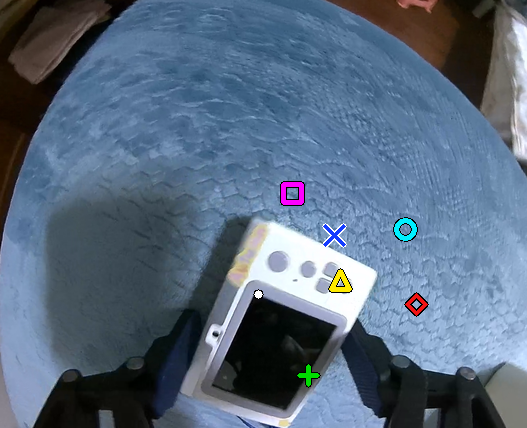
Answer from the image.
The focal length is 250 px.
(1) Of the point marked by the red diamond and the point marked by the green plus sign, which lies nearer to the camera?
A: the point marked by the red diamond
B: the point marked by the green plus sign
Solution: B
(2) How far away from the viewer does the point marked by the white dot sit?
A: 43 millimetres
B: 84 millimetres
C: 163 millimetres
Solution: B
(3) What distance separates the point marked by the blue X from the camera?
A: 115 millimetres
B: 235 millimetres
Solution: A
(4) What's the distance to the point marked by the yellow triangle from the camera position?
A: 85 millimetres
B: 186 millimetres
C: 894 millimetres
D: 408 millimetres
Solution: A
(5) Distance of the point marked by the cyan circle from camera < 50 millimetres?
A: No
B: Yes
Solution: A
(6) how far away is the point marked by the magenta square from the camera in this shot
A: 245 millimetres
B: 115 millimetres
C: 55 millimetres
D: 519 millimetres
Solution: B
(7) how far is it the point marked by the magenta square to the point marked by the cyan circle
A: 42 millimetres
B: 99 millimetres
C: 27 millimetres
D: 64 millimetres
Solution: D
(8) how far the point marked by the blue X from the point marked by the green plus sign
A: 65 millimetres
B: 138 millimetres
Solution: A
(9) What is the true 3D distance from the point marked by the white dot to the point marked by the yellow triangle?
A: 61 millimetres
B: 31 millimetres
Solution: B
